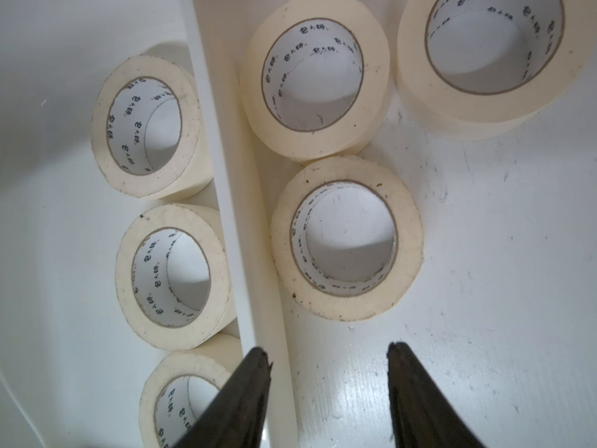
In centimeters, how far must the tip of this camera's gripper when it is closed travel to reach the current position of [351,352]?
13.9

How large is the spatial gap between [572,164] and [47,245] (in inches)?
20.48

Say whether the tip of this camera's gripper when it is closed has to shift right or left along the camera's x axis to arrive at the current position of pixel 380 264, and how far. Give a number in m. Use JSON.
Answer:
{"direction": "right", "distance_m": 0.061}

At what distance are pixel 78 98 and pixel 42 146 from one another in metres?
0.08

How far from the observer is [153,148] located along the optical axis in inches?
10.82

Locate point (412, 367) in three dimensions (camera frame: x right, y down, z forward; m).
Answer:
(0.036, 0.042, 0.077)

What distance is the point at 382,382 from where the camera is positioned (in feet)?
0.69

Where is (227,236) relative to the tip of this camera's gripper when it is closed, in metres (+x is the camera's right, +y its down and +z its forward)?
(-0.049, -0.043, 0.050)

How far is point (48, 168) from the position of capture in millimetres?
318

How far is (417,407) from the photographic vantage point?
0.209ft

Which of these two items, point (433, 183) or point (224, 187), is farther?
point (433, 183)

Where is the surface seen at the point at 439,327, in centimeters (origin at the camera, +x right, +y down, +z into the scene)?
(11.5, 7.8, 19.5)

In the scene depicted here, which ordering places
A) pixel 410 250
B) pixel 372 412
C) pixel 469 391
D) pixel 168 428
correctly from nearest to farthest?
pixel 410 250 → pixel 469 391 → pixel 372 412 → pixel 168 428

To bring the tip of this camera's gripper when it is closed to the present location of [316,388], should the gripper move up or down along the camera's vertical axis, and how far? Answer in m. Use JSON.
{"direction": "down", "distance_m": 0.088}

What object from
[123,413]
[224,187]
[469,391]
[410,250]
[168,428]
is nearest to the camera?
[224,187]

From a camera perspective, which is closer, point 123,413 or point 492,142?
point 492,142

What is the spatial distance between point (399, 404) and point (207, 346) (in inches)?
7.44

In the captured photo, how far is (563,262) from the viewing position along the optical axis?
0.552ft

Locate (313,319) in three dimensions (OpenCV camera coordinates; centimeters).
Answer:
(1.5, 7.9, 22.6)

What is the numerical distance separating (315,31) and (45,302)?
0.40 m

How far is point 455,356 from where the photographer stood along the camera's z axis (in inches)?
7.53

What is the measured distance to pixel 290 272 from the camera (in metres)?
0.20

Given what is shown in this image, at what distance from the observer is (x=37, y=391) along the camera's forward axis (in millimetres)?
319

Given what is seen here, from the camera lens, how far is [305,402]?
0.752 feet

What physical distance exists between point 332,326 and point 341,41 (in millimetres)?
224

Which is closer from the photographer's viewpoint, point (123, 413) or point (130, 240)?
point (130, 240)

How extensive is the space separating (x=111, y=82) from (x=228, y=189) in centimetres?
18.7
